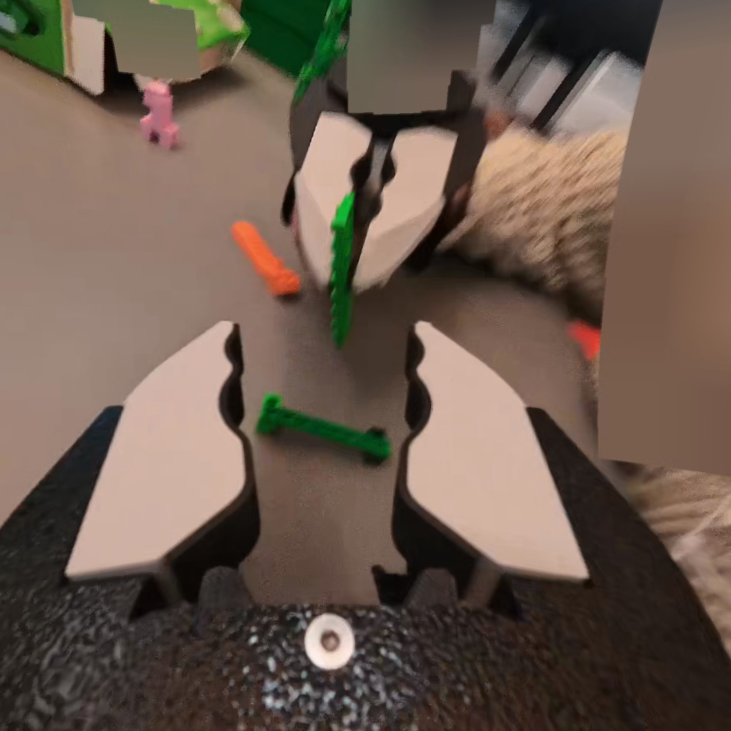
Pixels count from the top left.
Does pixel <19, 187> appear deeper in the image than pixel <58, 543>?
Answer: Yes.
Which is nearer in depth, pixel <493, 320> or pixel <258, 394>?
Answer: Pixel <258, 394>.
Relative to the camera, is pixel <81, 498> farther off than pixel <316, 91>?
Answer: No.
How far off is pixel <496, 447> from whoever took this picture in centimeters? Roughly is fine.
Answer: 9 centimeters.
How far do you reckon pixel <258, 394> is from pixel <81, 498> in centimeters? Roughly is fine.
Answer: 14 centimeters.
